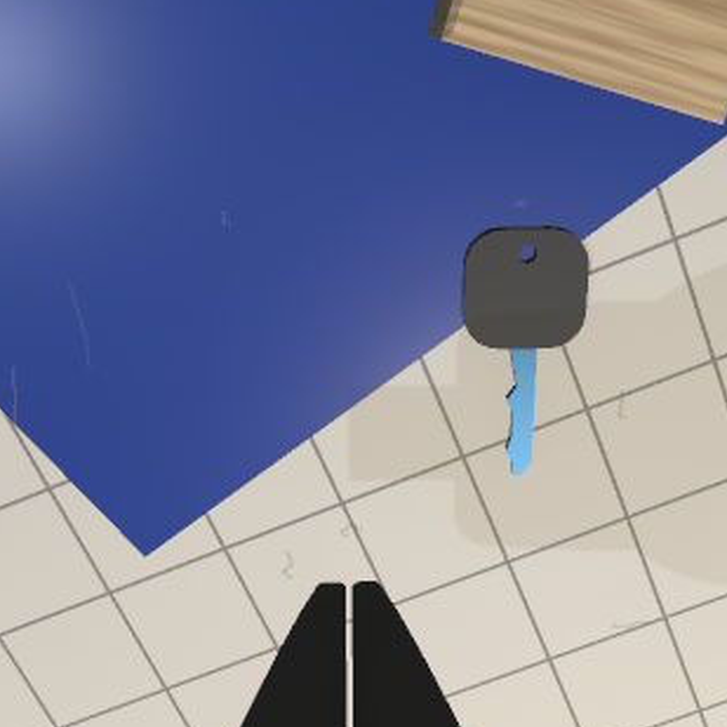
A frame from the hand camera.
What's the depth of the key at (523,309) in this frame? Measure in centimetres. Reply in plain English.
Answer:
I'd estimate 22.0 cm.
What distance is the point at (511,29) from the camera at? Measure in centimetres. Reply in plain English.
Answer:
Depth: 17.1 cm.
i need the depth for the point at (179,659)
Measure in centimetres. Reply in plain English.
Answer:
About 25.5 cm from the camera.
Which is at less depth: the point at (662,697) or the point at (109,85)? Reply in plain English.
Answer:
Looks like the point at (109,85).
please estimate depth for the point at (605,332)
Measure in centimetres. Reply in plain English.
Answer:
I'd say 22.6 cm.
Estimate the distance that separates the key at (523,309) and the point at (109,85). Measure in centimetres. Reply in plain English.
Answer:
My estimate is 10.0 cm.
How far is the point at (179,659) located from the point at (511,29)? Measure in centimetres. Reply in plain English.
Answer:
Best guess: 17.3 cm.
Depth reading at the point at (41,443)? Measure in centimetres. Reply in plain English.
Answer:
About 23.3 cm from the camera.
